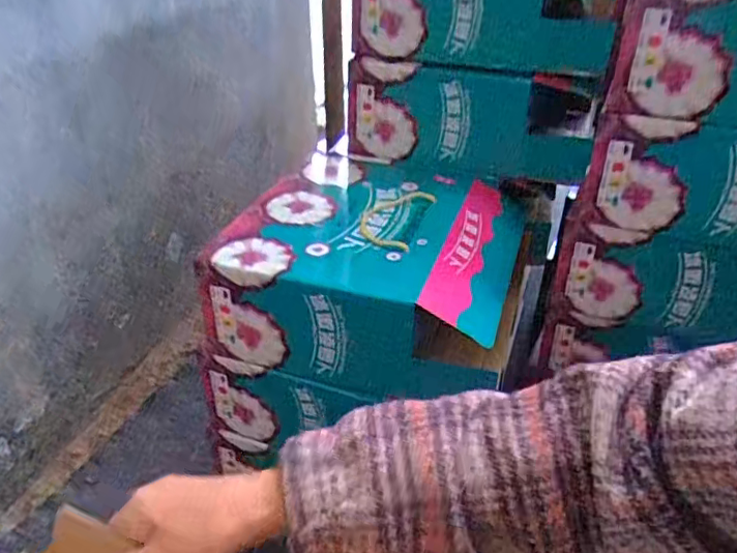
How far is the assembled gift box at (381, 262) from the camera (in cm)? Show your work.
Opposite edges: (197, 268), (515, 268)
True size ≈ 42.8 cm
Size in pixels = 515 - 197 = 318 px
Focal length ≈ 610 px
Depth = focal length · true size / size in pixels = 610 · 42.8 / 318 = 82.1 cm
